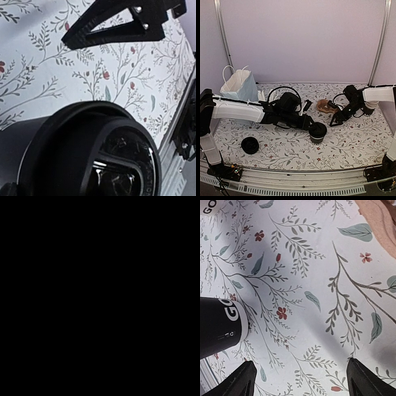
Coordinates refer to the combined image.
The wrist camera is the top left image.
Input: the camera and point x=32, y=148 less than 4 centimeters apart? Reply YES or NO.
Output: NO
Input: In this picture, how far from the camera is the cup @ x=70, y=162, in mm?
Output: 89 millimeters
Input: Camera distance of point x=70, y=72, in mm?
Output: 252 millimeters
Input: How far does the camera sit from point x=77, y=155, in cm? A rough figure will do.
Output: 9 centimeters
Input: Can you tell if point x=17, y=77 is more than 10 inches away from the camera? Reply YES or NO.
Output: NO
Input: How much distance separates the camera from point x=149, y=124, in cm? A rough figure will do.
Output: 35 centimeters
